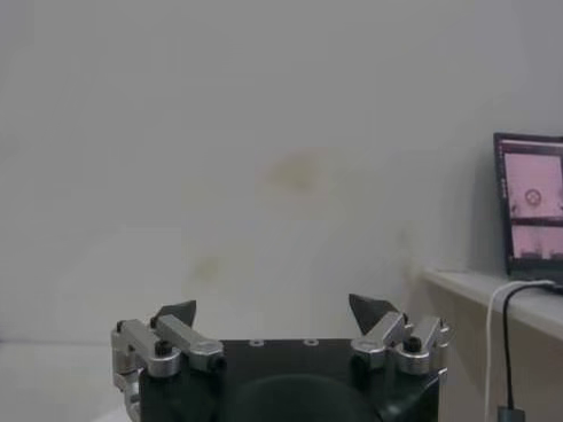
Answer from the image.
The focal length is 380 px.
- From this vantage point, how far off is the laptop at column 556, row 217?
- About 69.5 cm.
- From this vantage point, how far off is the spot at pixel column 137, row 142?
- About 64.7 cm.
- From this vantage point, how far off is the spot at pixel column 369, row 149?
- About 70.1 cm.
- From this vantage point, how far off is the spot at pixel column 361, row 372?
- About 14.9 cm.
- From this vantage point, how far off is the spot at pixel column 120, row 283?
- About 64.3 cm.
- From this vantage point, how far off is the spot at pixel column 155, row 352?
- About 14.6 cm.
